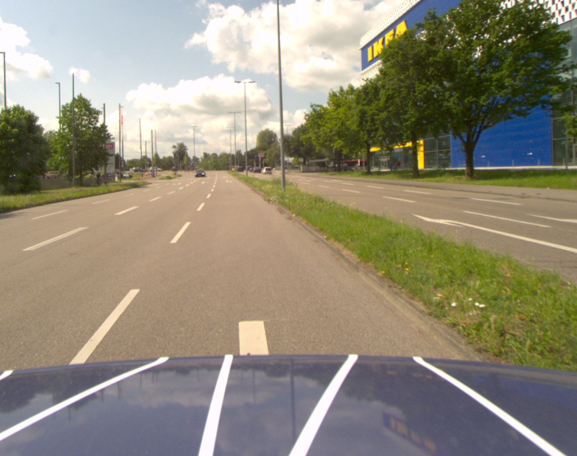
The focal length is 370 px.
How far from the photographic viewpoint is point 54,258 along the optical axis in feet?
22.5

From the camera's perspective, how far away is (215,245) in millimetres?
8026

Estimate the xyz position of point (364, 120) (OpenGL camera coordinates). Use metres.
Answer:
(7.85, 11.50, -39.69)

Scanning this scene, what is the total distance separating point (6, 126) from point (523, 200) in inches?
1224

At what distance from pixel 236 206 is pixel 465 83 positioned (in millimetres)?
21775

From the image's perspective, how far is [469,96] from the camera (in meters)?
27.9

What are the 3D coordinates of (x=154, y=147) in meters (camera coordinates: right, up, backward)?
(-27.95, 16.44, -71.25)

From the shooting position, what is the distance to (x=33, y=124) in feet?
78.5

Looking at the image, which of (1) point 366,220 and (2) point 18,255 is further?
(1) point 366,220

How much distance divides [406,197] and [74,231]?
563 inches

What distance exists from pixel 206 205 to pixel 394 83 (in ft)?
72.0

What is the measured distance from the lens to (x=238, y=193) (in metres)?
22.4

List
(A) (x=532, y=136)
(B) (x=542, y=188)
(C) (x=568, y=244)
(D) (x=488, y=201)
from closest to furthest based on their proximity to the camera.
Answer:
(C) (x=568, y=244) < (D) (x=488, y=201) < (B) (x=542, y=188) < (A) (x=532, y=136)

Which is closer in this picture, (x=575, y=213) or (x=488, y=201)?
(x=575, y=213)

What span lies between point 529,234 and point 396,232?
11.3ft

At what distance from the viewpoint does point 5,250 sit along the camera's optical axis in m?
7.58

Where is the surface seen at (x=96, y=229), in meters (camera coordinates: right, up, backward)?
(-5.65, -0.08, -10.16)

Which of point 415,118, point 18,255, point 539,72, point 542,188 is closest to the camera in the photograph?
point 18,255

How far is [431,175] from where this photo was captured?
134 ft

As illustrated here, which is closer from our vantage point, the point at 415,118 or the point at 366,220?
the point at 366,220

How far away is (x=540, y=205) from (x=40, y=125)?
30090 millimetres

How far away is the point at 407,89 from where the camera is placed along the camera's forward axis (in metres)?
31.7

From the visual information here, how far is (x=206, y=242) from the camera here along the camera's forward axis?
27.2ft
